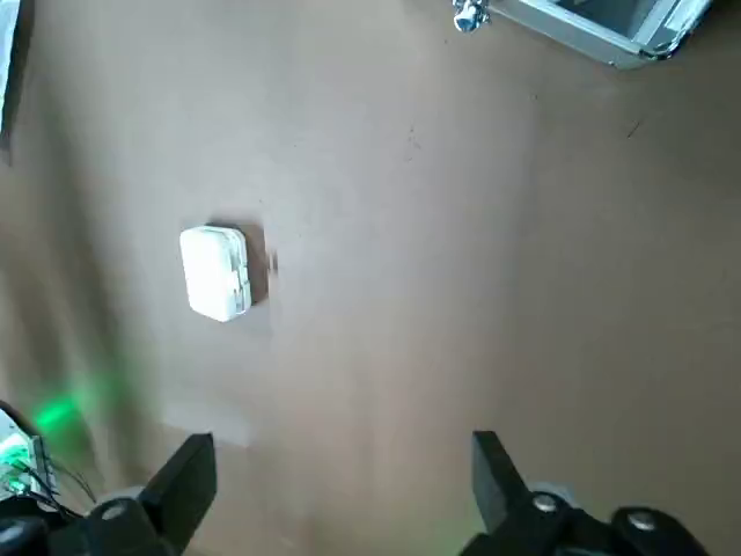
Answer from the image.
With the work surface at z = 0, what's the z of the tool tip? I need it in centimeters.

The drop is 33.5cm.

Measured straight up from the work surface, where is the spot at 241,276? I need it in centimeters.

Its height is 1.6cm.

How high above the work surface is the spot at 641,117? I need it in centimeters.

It's 0.0cm up.

